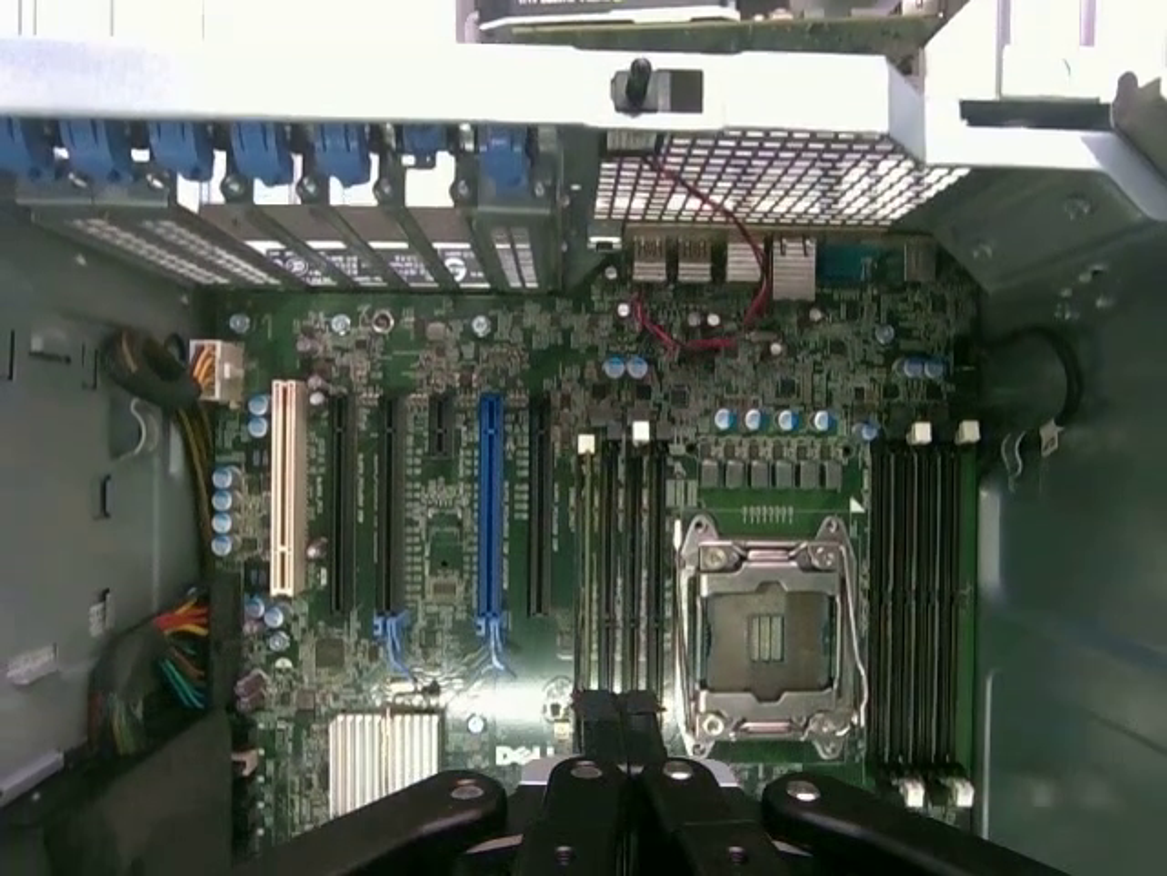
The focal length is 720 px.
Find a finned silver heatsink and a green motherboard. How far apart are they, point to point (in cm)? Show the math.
Finned silver heatsink: pixel (387, 756), depth ≈ 29.2 cm
Green motherboard: pixel (547, 546), depth ≈ 30.2 cm
Difference across the image ≈ 10.7 cm
Depth difference = 30.2 - 29.2 = 1.0 cm
Total distance = √(difference across the image² + depth difference²) = √(10.7² + 1.0²) = 10.7 cm
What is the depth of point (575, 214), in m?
0.26
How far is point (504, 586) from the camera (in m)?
0.30
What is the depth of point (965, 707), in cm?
30.6
